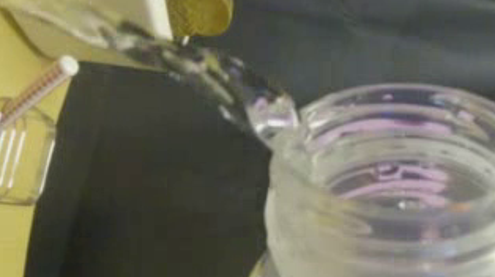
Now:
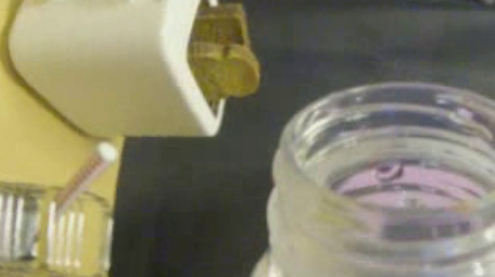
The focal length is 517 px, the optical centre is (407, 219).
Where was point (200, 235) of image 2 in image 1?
[133, 178]
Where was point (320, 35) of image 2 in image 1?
out of view
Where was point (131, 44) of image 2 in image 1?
out of view
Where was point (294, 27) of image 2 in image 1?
out of view
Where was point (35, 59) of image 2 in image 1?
out of view
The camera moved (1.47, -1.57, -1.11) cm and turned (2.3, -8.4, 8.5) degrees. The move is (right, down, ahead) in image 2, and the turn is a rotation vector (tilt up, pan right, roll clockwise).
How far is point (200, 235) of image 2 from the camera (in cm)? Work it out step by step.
Same point in image 1: (133, 178)
Lens distortion: too large to triangulate
Depth by eye ≈ 77.4 cm
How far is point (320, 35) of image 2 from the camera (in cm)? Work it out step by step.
Same point in image 1: out of view, so can't triangulate
Depth by eye ≈ 91.6 cm
